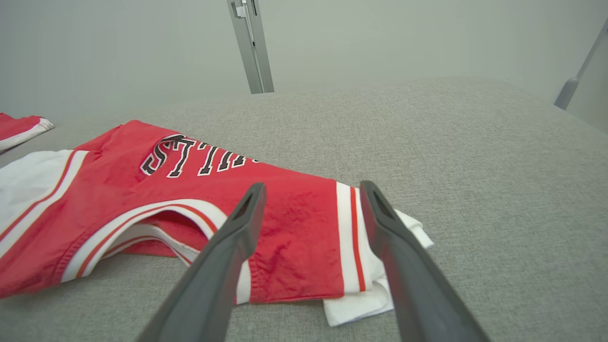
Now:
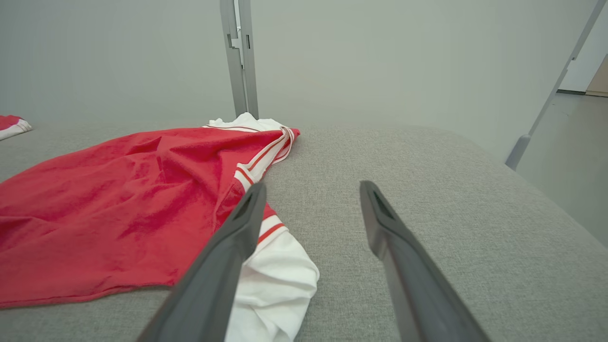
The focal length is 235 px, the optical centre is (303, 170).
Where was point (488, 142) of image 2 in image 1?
[530, 90]
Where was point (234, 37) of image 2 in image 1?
[239, 5]
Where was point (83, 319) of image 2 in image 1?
[120, 309]
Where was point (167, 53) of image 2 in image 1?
[173, 33]
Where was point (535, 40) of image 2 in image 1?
out of view
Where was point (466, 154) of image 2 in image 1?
[517, 100]
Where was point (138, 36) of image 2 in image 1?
[142, 19]
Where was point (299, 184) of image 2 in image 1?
[329, 150]
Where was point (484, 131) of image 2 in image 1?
[526, 78]
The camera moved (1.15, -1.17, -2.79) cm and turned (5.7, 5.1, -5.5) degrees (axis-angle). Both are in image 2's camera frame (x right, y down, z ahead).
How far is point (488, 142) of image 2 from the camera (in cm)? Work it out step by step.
In image 1: (530, 90)
Lens distortion: too large to triangulate
Depth by eye ≈ 83.5 cm
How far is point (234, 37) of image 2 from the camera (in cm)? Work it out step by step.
In image 1: (239, 5)
Lens distortion: small
With the camera's turn undone = (239, 5) rotated by (-5.7, -5.1, 5.5) degrees = (235, 28)
Disparity in y = 28 - 37 = -9 px, too small to triangulate
Depth by eye ≈ 66.1 cm
